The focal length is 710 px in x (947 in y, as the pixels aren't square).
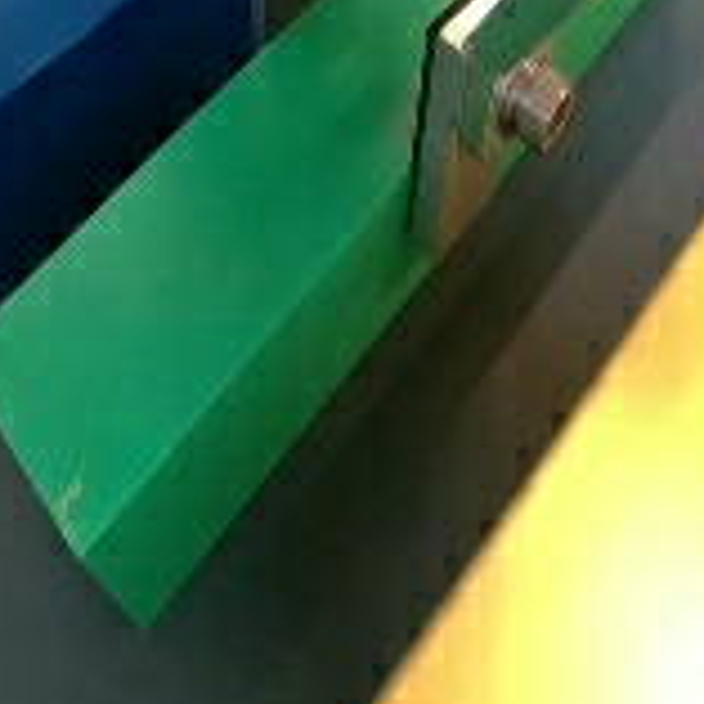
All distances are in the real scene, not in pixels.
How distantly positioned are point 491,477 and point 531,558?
6.1cm

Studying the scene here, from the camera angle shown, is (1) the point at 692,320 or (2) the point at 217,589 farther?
(2) the point at 217,589

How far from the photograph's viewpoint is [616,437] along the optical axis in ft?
0.291

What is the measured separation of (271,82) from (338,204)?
2.5 centimetres

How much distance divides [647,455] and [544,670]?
0.079ft

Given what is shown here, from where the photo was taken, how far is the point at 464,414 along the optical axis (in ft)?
0.488

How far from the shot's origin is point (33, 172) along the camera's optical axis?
5.79 inches

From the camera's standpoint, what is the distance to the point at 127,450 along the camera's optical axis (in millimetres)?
101

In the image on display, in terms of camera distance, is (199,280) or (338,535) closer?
(199,280)

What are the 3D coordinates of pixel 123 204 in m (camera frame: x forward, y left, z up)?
(0.116, 0.039, 0.019)

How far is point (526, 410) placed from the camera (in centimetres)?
14.9

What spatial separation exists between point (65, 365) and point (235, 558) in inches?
1.87

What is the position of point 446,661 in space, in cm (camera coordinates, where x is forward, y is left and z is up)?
(7.9, -1.0, -2.5)

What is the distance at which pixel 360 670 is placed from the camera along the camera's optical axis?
13.0 cm

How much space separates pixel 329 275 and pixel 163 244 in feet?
0.091

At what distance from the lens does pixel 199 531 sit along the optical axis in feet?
0.409

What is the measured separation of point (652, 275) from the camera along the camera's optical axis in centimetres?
16.1

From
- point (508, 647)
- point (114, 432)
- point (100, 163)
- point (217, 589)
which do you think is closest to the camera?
point (508, 647)

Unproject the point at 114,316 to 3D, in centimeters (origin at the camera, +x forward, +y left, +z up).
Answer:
(10.9, 3.7, 0.4)

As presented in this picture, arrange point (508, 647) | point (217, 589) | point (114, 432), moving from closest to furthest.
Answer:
point (508, 647), point (114, 432), point (217, 589)

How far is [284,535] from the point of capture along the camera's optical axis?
5.49 inches

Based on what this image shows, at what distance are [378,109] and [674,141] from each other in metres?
0.091

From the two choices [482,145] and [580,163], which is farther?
[580,163]
